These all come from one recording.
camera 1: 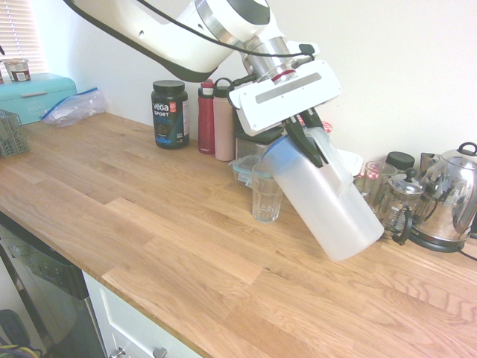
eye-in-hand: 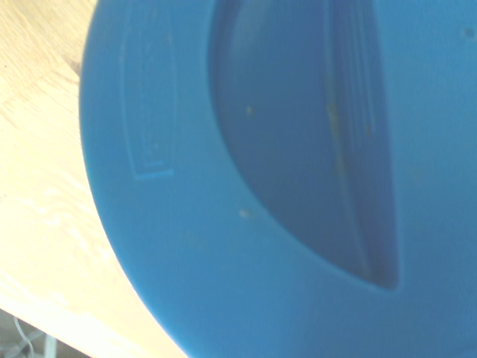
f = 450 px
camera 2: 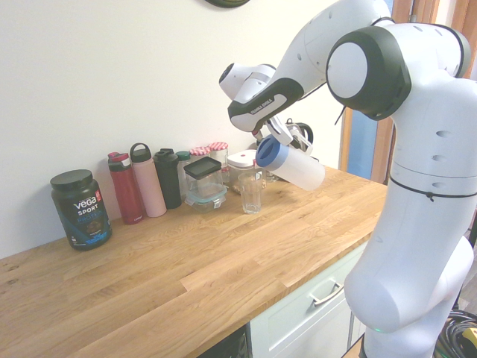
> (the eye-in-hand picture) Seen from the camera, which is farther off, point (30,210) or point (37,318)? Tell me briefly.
For point (30,210) versus point (37,318), the deeper object is point (37,318).
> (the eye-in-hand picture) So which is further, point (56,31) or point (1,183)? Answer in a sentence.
In terms of distance to the camera, between point (56,31) and point (1,183) the larger belongs to point (1,183).
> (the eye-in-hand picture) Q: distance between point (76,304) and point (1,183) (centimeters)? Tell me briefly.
Point (76,304) and point (1,183) sit about 15.8 cm from each other.
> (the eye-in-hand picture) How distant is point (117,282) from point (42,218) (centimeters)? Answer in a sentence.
A straight line from point (42,218) to point (117,282) would be 10.8 cm long.
